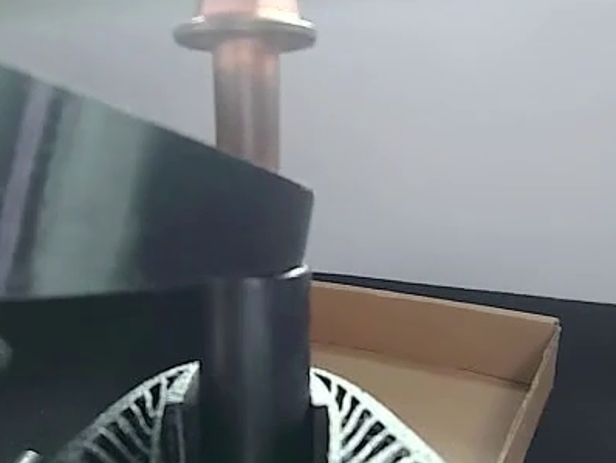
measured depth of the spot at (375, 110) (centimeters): 51
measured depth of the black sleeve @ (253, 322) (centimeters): 11
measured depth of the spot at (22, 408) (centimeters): 41
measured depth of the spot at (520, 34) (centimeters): 45
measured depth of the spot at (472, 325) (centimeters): 39
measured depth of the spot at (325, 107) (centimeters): 52
